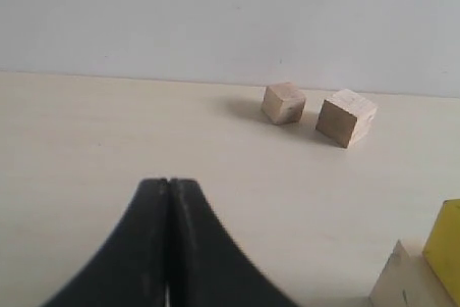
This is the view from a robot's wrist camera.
**Question:** Identify the direction, left or right, in which the small wood cube at (347, 114) must move to be horizontally centred in the picture.
**Answer:** left

**Question:** Looking at this image, is the small wood cube at (347, 114) narrow enough for a gripper whose fingers open to 3 cm?
**Answer:** nope

